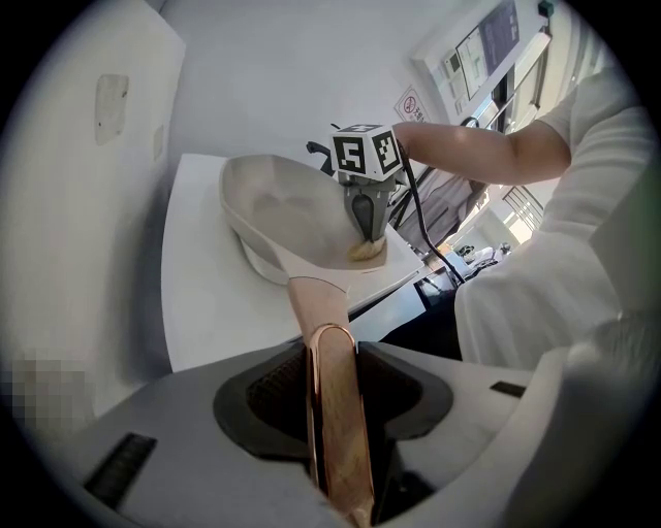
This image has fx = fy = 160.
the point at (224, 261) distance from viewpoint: 161mm
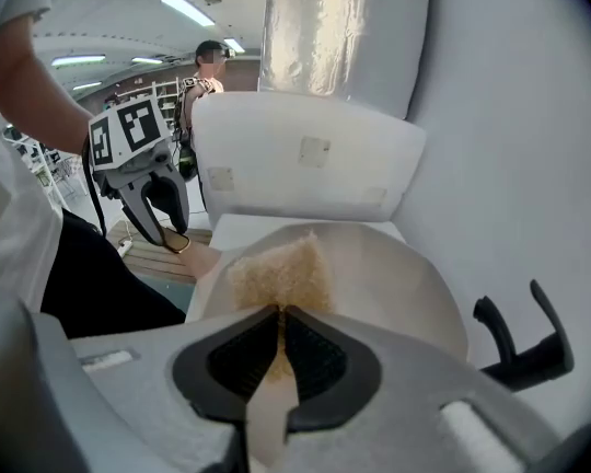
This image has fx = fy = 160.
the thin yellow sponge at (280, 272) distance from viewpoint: 121mm
